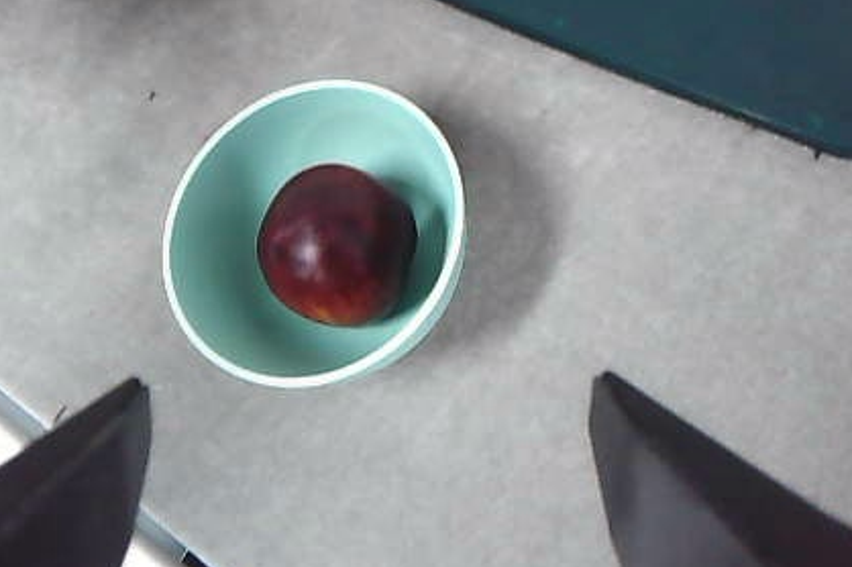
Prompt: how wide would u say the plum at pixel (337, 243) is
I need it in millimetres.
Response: 61

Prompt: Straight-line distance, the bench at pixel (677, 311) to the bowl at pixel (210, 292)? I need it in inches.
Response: 7.0

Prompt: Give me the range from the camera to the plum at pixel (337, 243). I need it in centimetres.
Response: 33.1

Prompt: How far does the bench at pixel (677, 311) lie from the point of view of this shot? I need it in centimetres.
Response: 33.6

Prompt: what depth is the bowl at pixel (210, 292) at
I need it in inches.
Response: 14.5

